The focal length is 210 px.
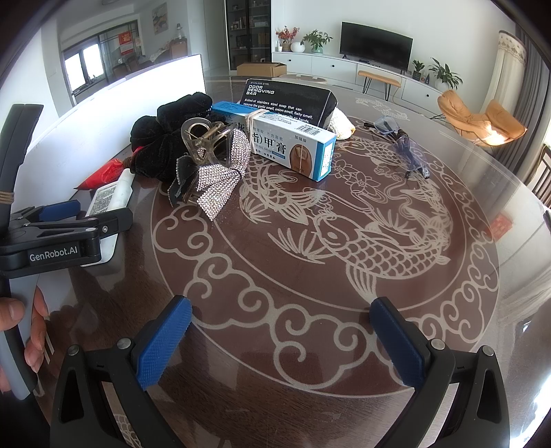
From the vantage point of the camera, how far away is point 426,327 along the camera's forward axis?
102mm

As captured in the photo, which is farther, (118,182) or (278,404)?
(118,182)

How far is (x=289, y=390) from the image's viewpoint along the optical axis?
0.087 meters

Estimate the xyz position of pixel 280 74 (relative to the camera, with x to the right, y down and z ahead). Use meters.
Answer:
(0.010, -2.133, 2.208)

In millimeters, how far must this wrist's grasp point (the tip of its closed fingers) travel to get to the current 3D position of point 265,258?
25

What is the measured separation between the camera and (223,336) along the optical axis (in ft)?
0.343

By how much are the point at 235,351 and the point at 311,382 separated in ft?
0.143

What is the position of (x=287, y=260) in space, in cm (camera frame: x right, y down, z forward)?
(0.5, 1.5, 13.3)

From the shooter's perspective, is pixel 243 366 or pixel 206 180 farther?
pixel 206 180

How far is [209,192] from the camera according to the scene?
0.470 feet

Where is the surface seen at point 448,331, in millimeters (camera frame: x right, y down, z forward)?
(114, 64, 98)

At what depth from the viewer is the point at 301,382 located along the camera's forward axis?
0.295ft

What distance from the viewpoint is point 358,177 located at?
0.603 feet

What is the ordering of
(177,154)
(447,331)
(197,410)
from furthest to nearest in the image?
(177,154)
(447,331)
(197,410)

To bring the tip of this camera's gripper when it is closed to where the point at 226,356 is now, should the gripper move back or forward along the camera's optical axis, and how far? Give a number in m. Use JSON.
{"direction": "back", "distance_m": 0.031}

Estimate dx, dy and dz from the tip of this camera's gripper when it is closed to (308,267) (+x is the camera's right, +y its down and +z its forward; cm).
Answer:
(1.6, -1.7, 0.1)

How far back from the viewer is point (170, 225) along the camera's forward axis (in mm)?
150

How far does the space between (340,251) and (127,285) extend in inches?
5.96

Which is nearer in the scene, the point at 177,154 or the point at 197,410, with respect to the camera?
the point at 197,410

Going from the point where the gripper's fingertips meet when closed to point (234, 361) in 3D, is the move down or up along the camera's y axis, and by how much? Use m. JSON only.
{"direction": "down", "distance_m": 0.029}

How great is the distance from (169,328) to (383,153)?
25.9cm

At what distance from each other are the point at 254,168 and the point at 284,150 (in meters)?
0.033

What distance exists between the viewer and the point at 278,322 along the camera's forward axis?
0.360 feet

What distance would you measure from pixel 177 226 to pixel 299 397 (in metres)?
0.142

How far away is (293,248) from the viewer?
138mm

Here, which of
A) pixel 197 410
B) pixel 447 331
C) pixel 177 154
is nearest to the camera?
pixel 197 410

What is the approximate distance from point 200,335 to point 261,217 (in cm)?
9.1
